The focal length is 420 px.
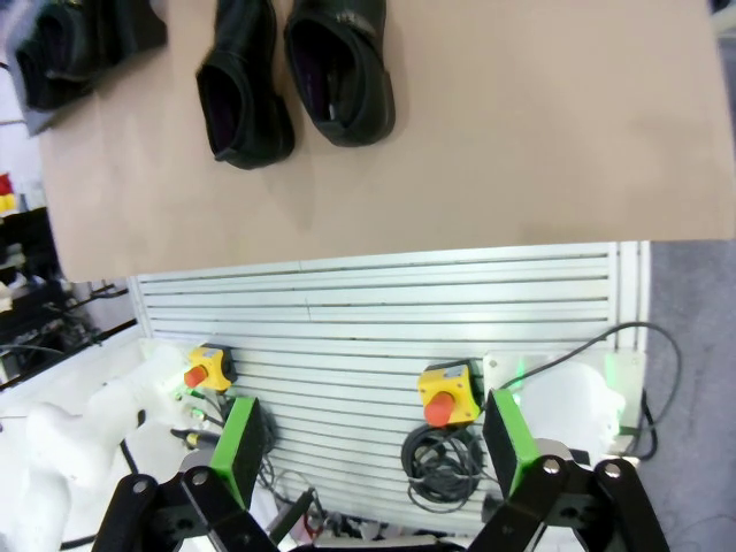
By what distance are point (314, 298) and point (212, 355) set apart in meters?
0.269

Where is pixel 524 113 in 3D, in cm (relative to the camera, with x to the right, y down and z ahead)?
(15.1, -16.5, 36.2)

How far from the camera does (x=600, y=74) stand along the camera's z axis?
12.53 inches

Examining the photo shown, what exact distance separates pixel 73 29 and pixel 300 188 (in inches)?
16.03

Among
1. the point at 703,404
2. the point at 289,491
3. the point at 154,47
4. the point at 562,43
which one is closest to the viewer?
the point at 562,43

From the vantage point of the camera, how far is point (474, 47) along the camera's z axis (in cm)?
35.8

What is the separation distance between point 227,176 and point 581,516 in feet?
1.771

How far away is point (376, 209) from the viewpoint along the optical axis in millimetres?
456

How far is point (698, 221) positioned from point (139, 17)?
732 mm

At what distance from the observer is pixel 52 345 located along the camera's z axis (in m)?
2.609

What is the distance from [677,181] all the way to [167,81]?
0.658 metres

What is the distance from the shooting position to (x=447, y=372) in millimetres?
596

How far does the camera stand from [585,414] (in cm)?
48.5

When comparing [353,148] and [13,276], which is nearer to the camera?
[353,148]

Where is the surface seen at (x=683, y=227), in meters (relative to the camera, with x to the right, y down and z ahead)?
(0.312, -0.057, 0.328)

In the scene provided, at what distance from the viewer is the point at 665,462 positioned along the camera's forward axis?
120.7 centimetres

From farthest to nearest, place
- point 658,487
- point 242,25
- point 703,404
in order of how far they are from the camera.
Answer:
point 658,487 → point 703,404 → point 242,25

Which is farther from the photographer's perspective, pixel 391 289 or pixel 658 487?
pixel 658 487

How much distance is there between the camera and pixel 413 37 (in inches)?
14.86

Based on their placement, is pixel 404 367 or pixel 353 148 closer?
pixel 353 148

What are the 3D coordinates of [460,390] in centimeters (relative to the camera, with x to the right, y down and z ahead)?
(13.1, 15.0, 57.1)

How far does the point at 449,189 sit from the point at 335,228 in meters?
0.142

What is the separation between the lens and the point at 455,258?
0.578 meters
